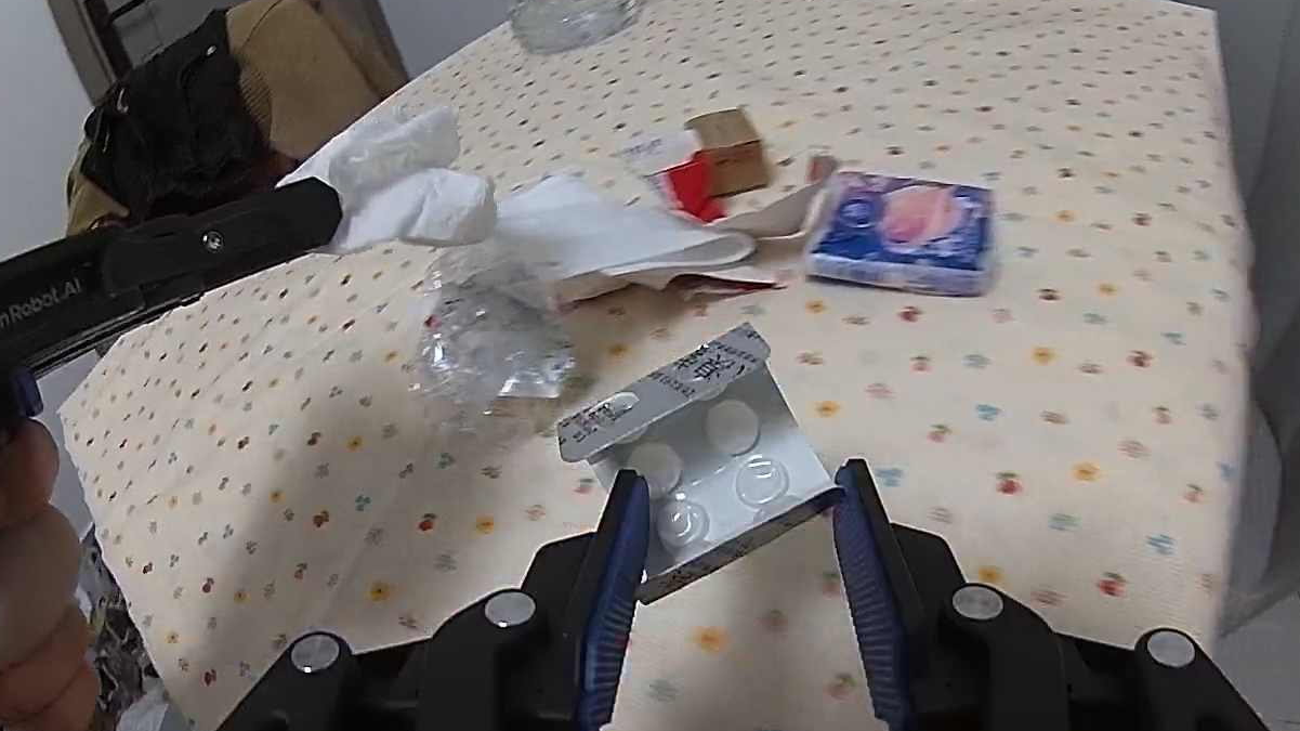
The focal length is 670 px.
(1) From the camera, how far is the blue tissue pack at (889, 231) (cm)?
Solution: 25.5cm
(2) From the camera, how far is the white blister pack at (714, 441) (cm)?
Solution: 12.3cm
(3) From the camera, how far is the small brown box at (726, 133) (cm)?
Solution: 31.8cm
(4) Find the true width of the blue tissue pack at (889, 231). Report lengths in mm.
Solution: 70mm
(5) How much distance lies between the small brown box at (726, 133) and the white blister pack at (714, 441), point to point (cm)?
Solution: 22.4cm
